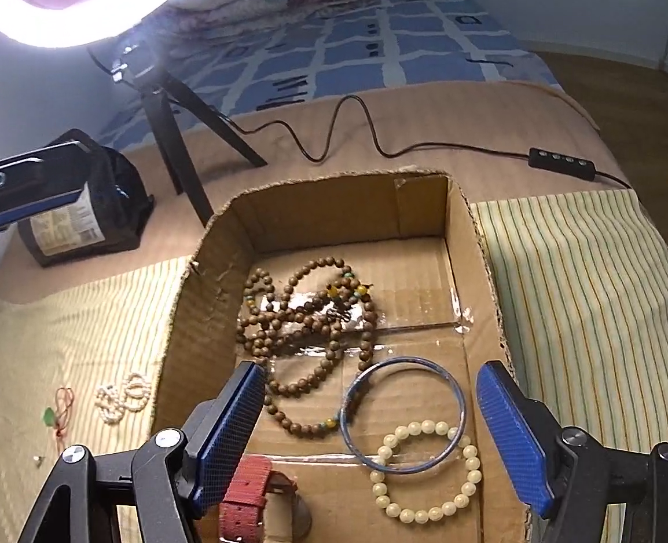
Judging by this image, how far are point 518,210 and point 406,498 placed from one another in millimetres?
229

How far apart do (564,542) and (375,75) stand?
57.9 centimetres

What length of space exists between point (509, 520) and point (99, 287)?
0.40m

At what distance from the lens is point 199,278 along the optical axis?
0.23 m

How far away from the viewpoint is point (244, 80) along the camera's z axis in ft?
2.00

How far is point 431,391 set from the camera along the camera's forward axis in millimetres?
196

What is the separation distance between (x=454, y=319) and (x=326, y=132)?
0.909ft

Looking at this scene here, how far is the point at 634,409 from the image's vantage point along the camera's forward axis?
0.15m

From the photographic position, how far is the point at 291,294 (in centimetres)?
24.0

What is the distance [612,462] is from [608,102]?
134.2 cm

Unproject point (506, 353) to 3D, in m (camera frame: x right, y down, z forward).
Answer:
(0.075, 0.037, 0.142)

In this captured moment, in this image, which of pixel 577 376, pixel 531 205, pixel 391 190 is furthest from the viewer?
pixel 531 205

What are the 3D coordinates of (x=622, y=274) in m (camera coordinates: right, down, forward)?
(0.212, 0.002, 0.201)

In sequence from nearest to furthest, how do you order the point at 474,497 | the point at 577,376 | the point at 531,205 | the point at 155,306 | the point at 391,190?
the point at 474,497 → the point at 577,376 → the point at 391,190 → the point at 531,205 → the point at 155,306

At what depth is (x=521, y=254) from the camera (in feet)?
0.77

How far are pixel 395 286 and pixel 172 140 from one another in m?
0.23

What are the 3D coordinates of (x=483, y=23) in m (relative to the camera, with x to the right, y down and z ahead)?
(0.332, -0.583, 0.630)

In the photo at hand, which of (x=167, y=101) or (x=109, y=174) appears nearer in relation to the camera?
(x=167, y=101)

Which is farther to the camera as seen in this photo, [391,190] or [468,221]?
[391,190]

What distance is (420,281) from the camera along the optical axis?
0.24 metres

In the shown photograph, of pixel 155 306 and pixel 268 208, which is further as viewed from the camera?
pixel 155 306

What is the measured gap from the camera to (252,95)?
1.804 ft

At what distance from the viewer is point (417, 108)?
38.9 cm
